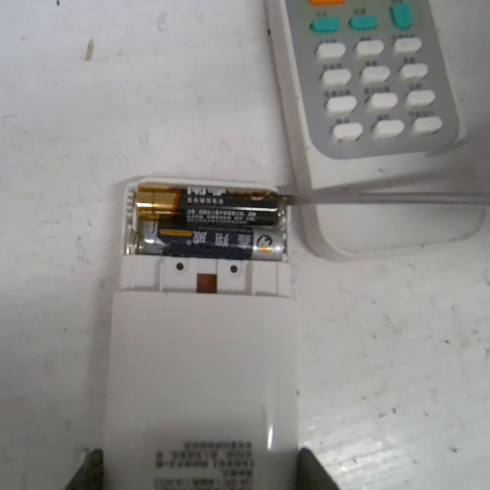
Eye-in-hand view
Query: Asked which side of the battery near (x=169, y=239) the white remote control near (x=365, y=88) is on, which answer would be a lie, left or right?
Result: left
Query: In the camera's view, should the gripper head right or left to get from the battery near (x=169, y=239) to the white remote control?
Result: right
